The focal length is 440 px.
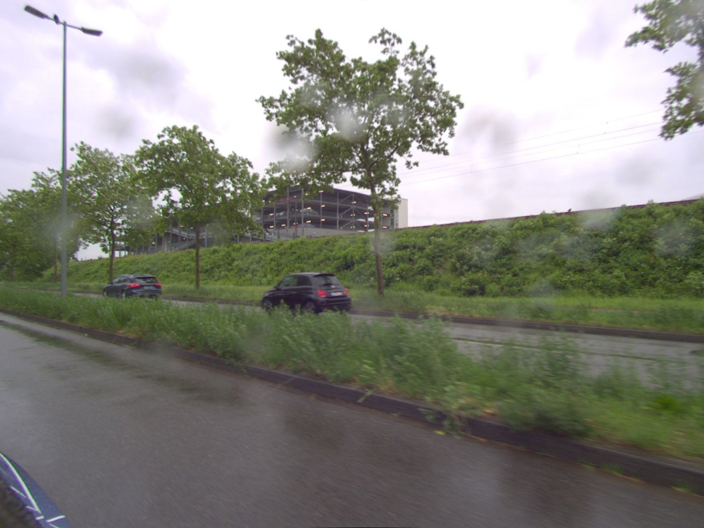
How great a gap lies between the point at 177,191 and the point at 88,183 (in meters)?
13.0

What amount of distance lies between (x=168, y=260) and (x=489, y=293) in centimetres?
6093

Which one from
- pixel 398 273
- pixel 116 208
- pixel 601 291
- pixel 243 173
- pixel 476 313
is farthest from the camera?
pixel 116 208

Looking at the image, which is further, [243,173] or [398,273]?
[398,273]

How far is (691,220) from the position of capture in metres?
24.3

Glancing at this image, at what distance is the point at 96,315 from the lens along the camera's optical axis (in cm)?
1124

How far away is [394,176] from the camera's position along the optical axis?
66.3 ft

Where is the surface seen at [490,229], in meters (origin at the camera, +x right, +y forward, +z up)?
(10.48, 32.79, 2.50)

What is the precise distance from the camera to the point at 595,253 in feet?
83.6

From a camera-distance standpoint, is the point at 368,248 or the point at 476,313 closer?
the point at 476,313

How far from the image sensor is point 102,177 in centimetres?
3695

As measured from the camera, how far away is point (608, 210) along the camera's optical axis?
28.5m

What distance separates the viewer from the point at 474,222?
3779 cm

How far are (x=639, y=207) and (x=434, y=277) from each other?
14.6m

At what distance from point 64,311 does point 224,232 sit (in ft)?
48.4

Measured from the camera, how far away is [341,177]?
2128 cm

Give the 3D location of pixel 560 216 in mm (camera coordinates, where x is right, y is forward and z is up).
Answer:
(15763, 32495, 3508)

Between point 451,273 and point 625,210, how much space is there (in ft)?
37.9

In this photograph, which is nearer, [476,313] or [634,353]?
[634,353]

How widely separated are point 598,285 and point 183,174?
2531cm

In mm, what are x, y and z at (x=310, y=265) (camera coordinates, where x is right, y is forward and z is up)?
(-4059, 43385, -99)

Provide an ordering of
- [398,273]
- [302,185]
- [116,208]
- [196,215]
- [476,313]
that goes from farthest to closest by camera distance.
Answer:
[116,208]
[398,273]
[196,215]
[302,185]
[476,313]

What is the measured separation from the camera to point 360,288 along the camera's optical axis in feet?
45.5
